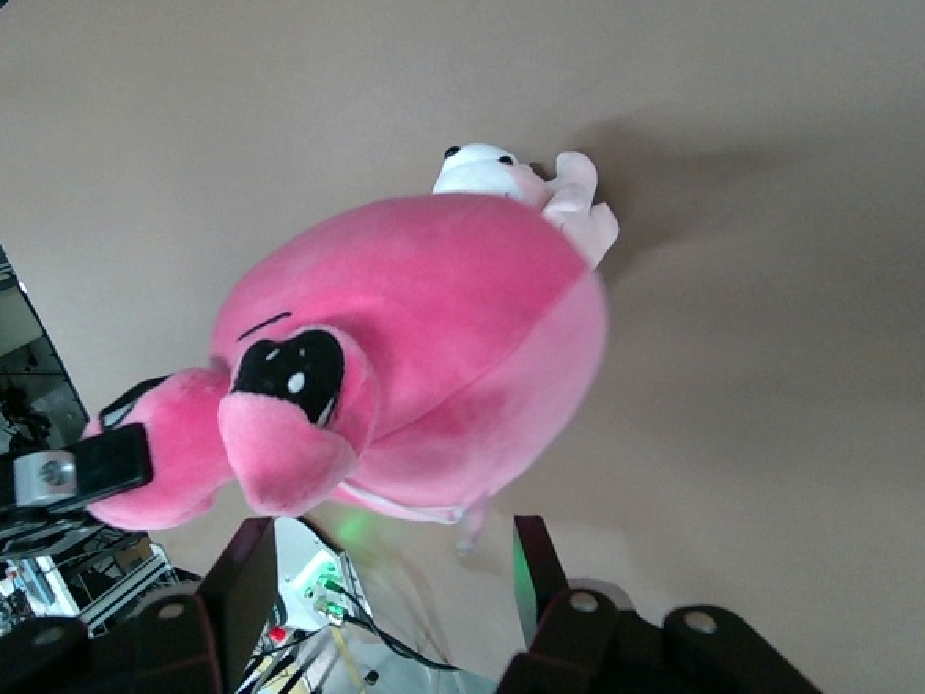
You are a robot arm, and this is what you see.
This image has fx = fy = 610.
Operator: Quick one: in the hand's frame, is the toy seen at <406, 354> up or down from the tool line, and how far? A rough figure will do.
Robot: The gripper should go 4 centimetres up.
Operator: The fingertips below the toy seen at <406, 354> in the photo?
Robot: Yes.
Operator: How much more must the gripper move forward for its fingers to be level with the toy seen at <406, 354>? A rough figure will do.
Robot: Around 6 centimetres forward.
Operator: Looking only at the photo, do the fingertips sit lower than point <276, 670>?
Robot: No.
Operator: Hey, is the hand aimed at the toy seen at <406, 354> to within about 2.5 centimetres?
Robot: No
